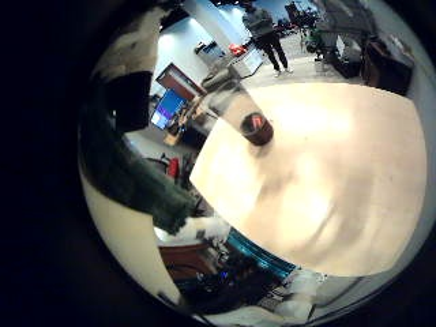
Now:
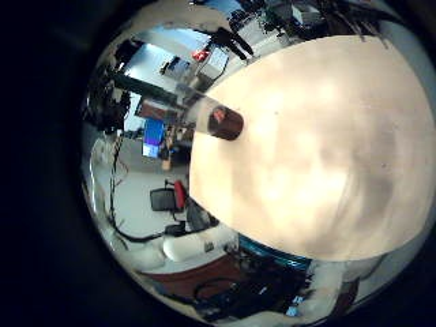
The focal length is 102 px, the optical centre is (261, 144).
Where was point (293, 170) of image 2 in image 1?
[306, 189]
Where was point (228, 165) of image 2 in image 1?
[245, 166]
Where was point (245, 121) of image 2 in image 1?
[275, 135]
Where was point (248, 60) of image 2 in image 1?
[280, 72]
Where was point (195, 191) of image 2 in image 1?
[199, 178]
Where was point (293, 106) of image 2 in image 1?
[320, 138]
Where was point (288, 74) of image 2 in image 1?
[323, 108]
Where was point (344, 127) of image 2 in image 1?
[353, 167]
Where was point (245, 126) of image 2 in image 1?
[274, 138]
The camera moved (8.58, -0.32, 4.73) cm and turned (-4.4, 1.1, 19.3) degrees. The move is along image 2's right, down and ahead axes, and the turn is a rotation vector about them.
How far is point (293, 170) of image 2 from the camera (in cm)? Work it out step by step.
Match in image 1: (306, 189)
Lens distortion: too large to triangulate
Estimated depth ≈ 24.6 cm
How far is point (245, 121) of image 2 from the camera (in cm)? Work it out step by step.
Match in image 1: (275, 135)
Lens distortion: small
Corrected for the turn = (275, 135) rotated by (4.4, -1.1, -19.3) degrees = (268, 123)
Disparity in x = 268 − 245 = 23 px
Pixels from centre = 268 − 261 = 7 px
Depth = (focal length × move right − pixels from centre × move ahead) ÷ disparity = (102 × 8.58 − 7 × 4.73) ÷ 23 = (875.16 − 33.11) ÷ 23 = 842.05 ÷ 23 = 36.6 cm
